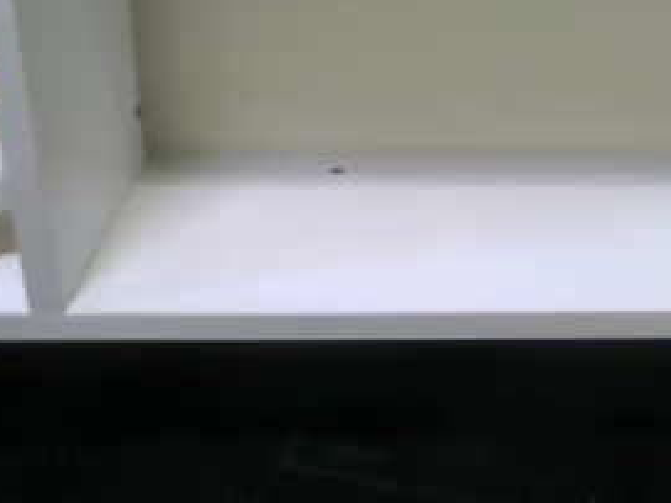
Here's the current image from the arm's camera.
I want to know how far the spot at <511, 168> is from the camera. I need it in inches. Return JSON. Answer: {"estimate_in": 18.5}
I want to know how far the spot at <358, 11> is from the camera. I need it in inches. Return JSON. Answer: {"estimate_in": 18.0}
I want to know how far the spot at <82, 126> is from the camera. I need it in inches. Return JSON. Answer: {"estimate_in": 13.8}
